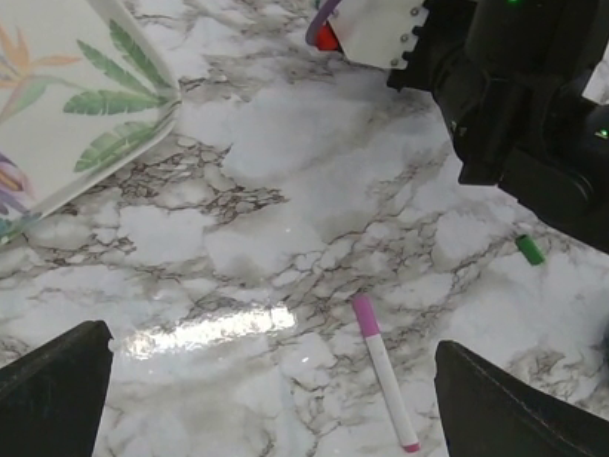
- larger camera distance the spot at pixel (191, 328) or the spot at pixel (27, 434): The spot at pixel (191, 328)
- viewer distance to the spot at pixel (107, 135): 0.385 metres
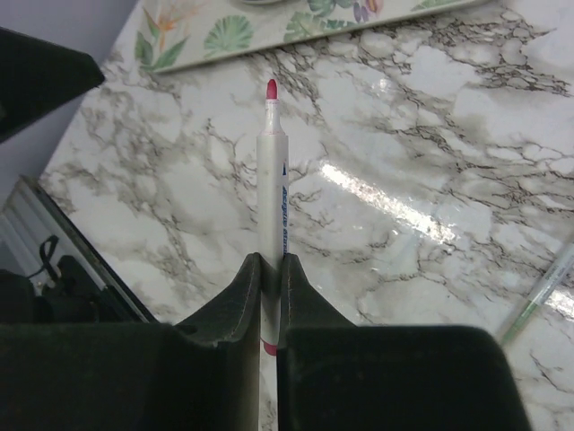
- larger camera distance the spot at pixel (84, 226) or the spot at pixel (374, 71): The spot at pixel (84, 226)
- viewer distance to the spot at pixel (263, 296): 0.138 metres
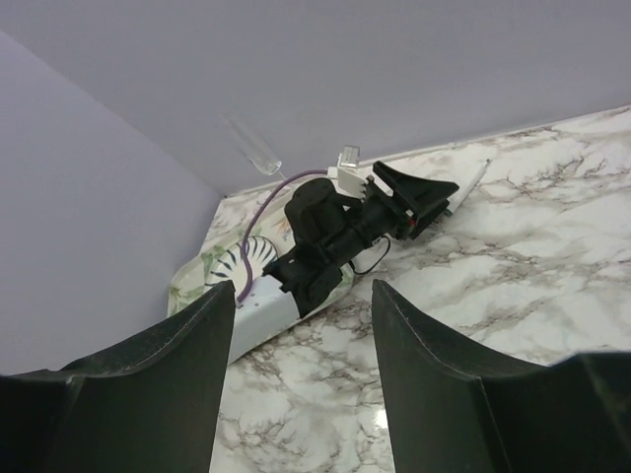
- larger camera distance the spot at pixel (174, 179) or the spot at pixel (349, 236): The spot at pixel (174, 179)
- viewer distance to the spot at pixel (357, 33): 0.543 metres
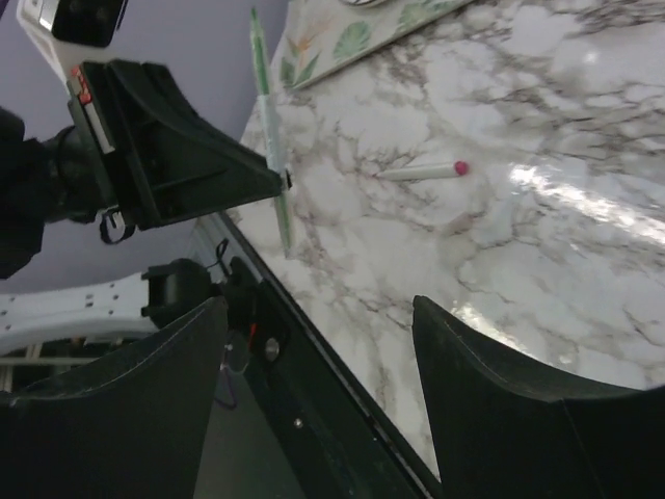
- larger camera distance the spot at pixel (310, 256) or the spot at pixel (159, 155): The spot at pixel (310, 256)
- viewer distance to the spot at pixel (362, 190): 0.465 metres
